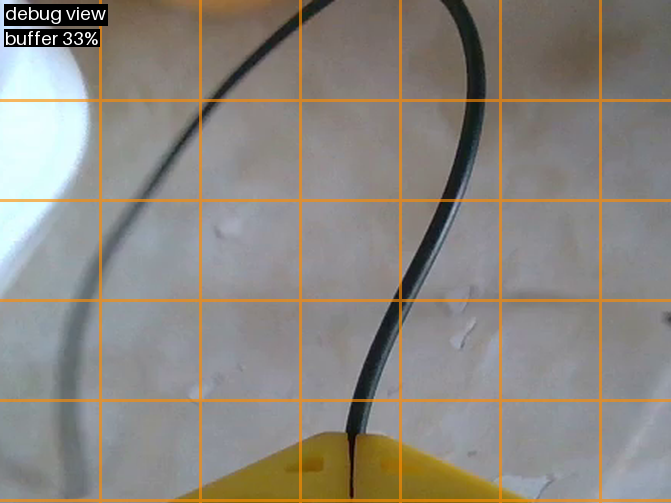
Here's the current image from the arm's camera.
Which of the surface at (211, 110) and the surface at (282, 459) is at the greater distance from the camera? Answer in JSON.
{"answer": "surface at (211, 110)"}

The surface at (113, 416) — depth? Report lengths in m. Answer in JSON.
{"answer_m": 0.186}

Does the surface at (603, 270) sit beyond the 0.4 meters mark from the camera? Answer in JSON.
{"answer": false}

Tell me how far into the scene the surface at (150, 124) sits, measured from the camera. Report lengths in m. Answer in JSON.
{"answer_m": 0.197}

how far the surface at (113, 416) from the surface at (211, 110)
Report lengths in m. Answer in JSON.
{"answer_m": 0.101}

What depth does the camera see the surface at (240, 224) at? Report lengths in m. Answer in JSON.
{"answer_m": 0.189}

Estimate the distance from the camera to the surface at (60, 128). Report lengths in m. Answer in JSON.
{"answer_m": 0.172}

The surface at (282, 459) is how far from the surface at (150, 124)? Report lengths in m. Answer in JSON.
{"answer_m": 0.145}

